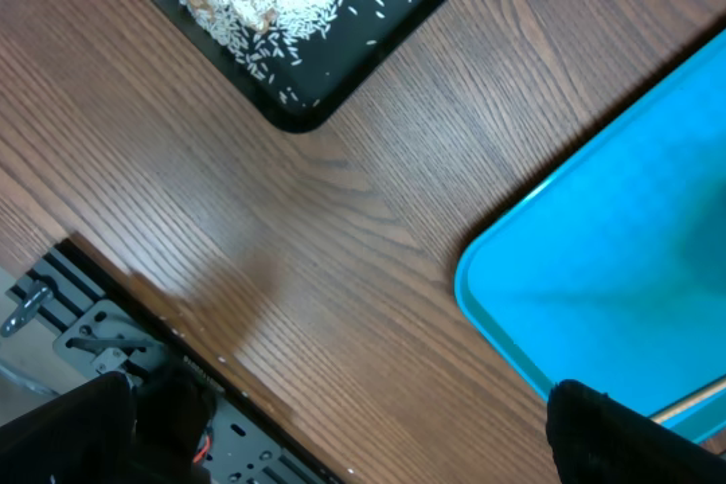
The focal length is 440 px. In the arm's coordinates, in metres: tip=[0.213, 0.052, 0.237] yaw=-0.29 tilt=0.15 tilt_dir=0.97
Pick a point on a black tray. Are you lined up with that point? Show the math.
Black tray: at (339, 58)
Spot straight below the gripper: (328, 184)
Offset right in the image: about 0.008 m
Offset up in the image: about 0.089 m
Image right, in the arm's axes = (cos(yaw), sin(yaw)) = (cos(-0.29), sin(-0.29)) = (0.958, -0.286)
Image up, in the arm's axes = (-sin(yaw), cos(yaw)) = (0.286, 0.958)
Move = offset right * image right + offset up * image up = 0.008 * (0.958, -0.286) + 0.089 * (0.286, 0.958) = (0.033, 0.083) m
Goal = tip + move = (0.213, 0.052) + (0.033, 0.083) = (0.246, 0.135) m
Distance to move = sqrt(0.033^2 + 0.083^2) = 0.089 m
Lined up (within 0.02 m)? 0.089 >= 0.02, so no
